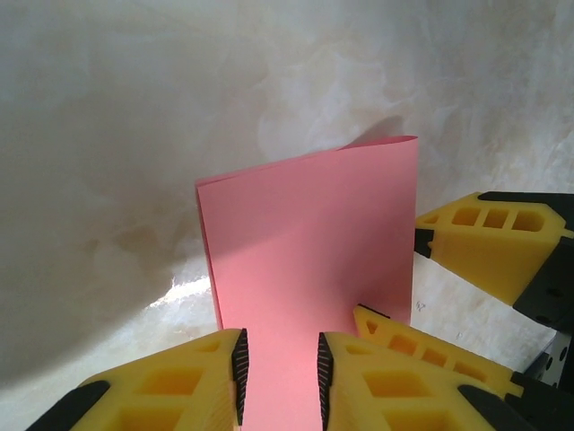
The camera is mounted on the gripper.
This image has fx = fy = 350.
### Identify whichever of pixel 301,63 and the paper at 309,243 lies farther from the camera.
The paper at 309,243

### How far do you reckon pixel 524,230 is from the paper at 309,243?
3.6 inches

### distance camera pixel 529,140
9.7 inches

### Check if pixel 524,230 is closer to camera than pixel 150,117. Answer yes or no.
No

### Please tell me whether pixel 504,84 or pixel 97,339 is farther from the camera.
Pixel 504,84

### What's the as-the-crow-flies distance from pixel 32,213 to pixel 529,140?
11.4 inches

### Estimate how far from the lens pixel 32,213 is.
3.1 inches

